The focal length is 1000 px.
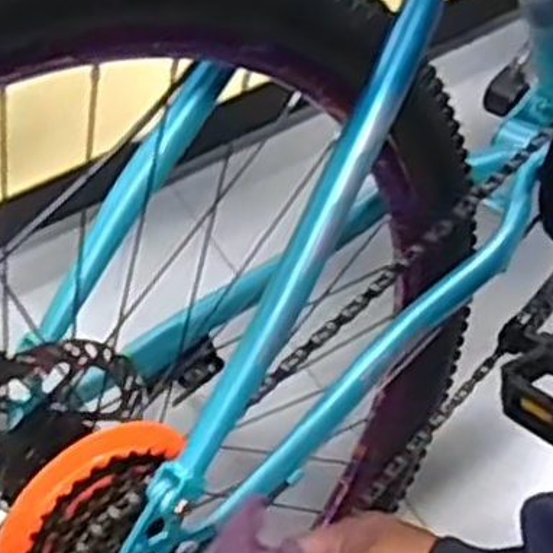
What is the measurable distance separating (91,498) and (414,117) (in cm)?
29.0

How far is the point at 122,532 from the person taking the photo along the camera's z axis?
532 millimetres

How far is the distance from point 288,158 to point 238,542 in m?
0.585

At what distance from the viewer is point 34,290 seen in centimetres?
106.1

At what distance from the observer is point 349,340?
71.2 cm

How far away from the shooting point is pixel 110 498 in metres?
0.527

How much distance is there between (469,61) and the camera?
123.9 cm

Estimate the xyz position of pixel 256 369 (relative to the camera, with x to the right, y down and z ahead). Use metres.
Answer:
(-0.010, 0.049, 0.524)

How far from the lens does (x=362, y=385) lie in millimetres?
622

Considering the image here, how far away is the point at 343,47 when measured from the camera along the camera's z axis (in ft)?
1.744

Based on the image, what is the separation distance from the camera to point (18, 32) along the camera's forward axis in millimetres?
398

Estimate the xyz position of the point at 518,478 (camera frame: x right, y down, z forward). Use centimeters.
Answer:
(22.0, 18.4, 90.9)

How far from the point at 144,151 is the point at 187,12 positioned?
0.099m

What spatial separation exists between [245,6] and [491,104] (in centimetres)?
37.1

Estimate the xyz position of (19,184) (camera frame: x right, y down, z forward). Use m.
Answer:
(-0.270, -0.096, 1.039)

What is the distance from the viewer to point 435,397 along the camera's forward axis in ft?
2.447
